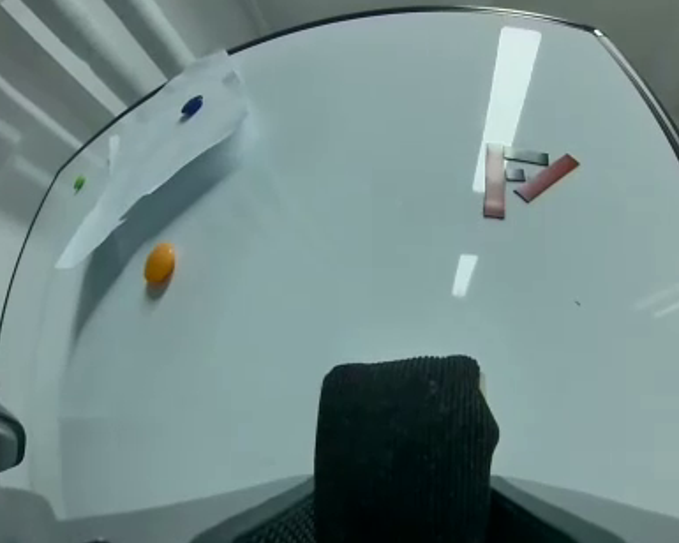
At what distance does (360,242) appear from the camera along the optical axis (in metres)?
0.137

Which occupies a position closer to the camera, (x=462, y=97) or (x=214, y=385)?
(x=214, y=385)

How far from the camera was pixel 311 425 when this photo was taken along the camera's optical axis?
0.342ft

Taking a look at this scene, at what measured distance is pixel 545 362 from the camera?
0.083 m

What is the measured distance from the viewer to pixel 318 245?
0.474 ft

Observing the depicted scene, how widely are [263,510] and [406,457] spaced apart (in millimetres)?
50

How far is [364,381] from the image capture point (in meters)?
0.088

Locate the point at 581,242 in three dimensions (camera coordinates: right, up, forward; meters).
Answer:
(0.115, 0.022, 0.100)

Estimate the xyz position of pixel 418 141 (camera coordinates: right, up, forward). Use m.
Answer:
(0.045, 0.081, 0.159)

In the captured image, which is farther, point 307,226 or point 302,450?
point 307,226

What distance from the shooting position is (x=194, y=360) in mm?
142

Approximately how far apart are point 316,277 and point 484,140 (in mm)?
128

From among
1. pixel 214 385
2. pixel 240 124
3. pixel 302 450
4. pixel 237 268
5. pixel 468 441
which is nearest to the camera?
pixel 468 441

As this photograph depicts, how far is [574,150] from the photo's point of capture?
125 mm

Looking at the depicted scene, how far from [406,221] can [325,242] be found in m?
0.043

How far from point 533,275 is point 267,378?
134 mm

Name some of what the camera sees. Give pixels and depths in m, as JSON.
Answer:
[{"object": "black eraser", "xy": [402, 505], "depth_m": 0.059}]

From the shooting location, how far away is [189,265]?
0.176 m
